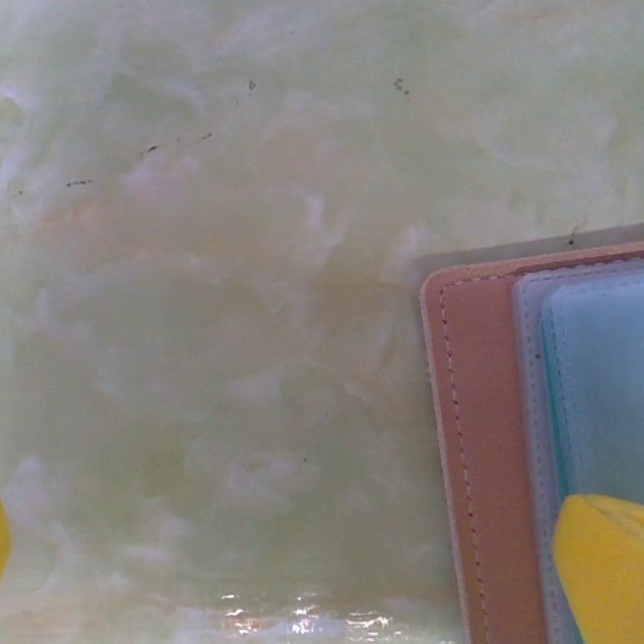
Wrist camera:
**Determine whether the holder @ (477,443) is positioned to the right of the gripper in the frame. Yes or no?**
yes

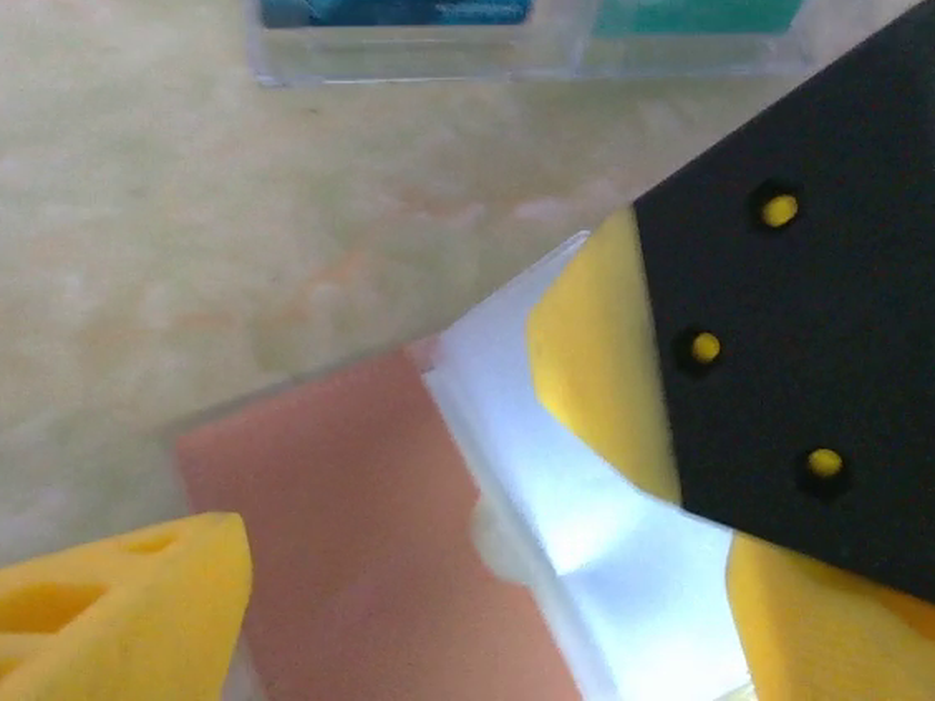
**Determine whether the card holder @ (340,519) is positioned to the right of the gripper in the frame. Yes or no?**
no

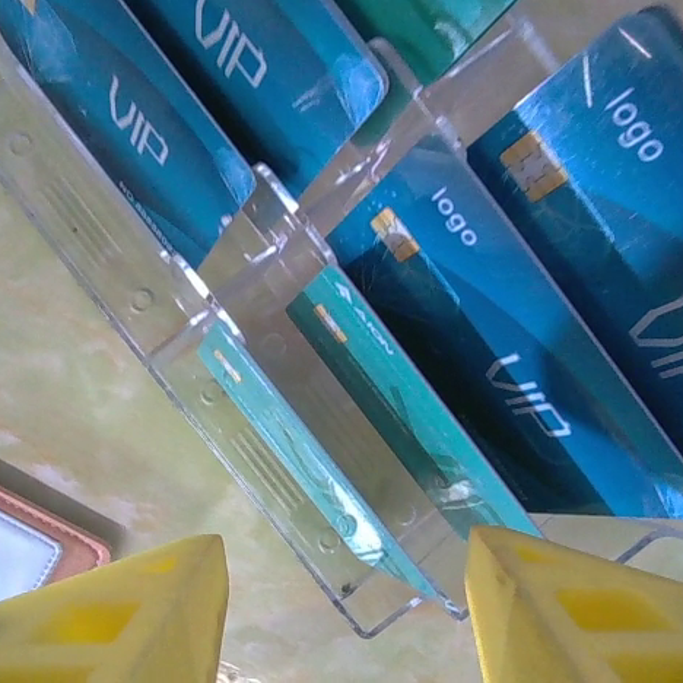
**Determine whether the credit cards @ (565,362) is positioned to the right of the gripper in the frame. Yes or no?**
yes

